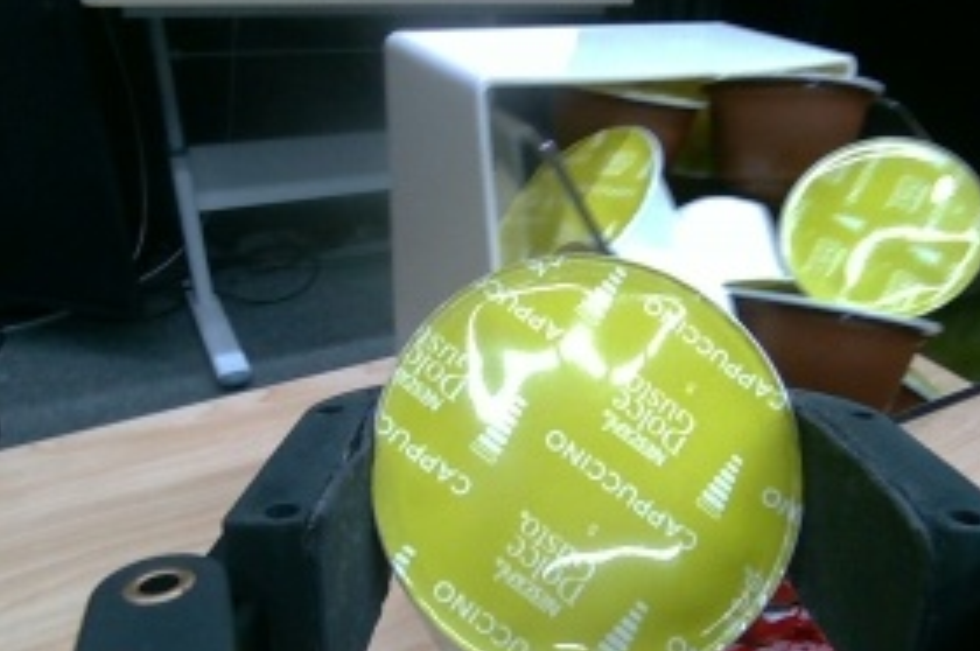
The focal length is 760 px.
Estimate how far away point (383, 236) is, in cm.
214.3
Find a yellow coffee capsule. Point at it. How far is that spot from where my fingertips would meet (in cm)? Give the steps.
Where the fingertips would meet: pixel (576, 453), depth ≈ 11.4 cm
Yellow coffee capsule: pixel (586, 456), depth ≈ 8.9 cm
Ahead = object depth - fingertip depth = 8.9 - 11.4 = -2.5 cm
Right of the fingertips ≈ -0.1 cm
Down from the fingertips ≈ -0.1 cm
Distance = √(ahead² + right² + down²) = √((-2.5)² + (-0.1)² + (-0.1)²) = 2.5 cm
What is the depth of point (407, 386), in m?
0.091
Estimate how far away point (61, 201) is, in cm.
140.5
